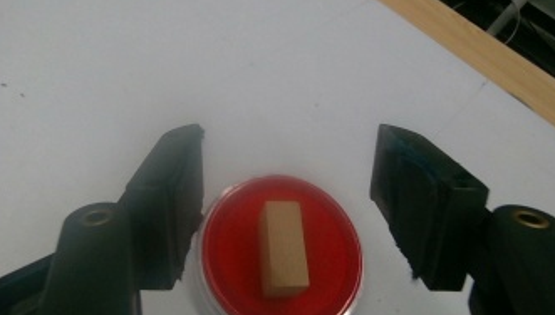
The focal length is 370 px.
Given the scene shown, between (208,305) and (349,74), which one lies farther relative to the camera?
(349,74)

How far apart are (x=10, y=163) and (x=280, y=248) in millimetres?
142

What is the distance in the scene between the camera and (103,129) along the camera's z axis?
0.20 m

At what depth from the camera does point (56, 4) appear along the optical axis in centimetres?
23.7

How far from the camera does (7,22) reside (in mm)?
220

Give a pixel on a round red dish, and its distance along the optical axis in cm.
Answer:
(232, 253), 16.6 cm

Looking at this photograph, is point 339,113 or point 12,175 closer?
point 12,175

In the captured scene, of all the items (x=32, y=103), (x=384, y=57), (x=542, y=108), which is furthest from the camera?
(x=542, y=108)

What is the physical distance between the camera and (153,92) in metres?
0.22

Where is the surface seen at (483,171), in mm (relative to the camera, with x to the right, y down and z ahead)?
(136, 9, 247)

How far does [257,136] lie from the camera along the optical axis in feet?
0.72

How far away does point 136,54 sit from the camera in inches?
9.06

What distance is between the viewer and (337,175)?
0.22 metres

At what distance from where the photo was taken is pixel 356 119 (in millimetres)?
245

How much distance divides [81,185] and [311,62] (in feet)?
0.56

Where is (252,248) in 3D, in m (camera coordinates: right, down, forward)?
(-0.012, 0.042, 0.170)

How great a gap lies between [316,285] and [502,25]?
162.9 cm

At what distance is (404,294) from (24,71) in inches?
9.66

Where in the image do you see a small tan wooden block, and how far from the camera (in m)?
(284,247), 0.149 m
